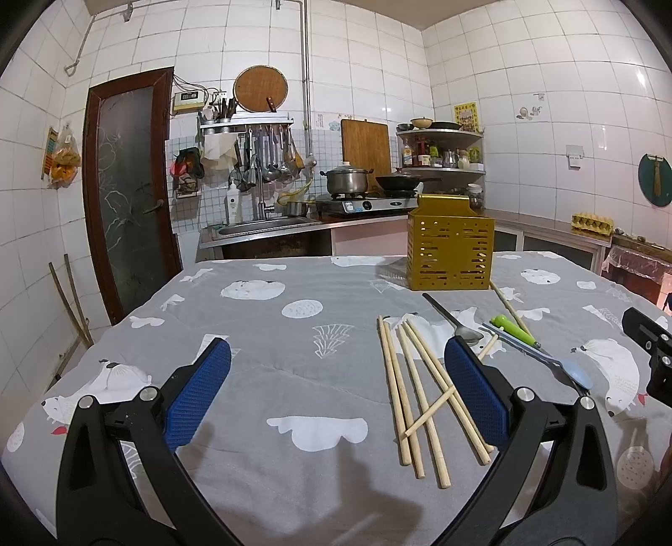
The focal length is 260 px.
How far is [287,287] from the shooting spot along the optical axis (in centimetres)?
46.7

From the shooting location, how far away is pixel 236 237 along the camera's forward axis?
1.026 metres

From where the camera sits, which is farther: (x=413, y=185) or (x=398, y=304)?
(x=413, y=185)

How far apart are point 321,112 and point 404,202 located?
0.887 metres

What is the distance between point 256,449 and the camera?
0.507ft

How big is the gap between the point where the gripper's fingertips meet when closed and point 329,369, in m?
0.140

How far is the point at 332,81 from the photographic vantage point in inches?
62.27

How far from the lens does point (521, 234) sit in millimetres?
1176

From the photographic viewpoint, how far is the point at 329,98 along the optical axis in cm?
161.5

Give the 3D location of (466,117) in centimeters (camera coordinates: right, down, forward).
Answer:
(115.4, -132.8, 180.5)

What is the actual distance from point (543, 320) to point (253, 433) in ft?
1.303

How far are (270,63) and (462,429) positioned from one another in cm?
201.8

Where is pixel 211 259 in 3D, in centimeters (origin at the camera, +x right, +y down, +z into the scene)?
(-52.3, -3.4, 100.2)

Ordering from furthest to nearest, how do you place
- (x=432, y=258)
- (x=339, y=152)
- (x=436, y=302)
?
(x=339, y=152)
(x=432, y=258)
(x=436, y=302)

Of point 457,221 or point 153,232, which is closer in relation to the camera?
point 457,221

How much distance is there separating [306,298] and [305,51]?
191.8 centimetres

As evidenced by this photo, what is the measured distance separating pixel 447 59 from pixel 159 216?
9.046ft

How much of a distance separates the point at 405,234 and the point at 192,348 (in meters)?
1.443

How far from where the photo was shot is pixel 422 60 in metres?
1.894

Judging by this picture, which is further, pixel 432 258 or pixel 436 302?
pixel 432 258

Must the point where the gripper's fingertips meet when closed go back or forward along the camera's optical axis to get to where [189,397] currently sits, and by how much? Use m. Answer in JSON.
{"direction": "back", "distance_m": 0.062}

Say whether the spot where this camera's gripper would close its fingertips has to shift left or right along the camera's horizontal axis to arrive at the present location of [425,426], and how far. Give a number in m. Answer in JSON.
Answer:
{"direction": "right", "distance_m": 0.071}

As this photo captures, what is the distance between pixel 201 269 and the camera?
570 millimetres

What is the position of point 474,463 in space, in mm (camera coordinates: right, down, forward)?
(99, 140, 125)

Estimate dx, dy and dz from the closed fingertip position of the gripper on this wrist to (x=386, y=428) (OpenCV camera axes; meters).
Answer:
(0.040, 0.092, 0.043)

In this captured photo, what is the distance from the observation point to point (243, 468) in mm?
136

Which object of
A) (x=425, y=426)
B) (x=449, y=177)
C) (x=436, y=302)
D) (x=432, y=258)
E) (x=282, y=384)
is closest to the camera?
(x=425, y=426)
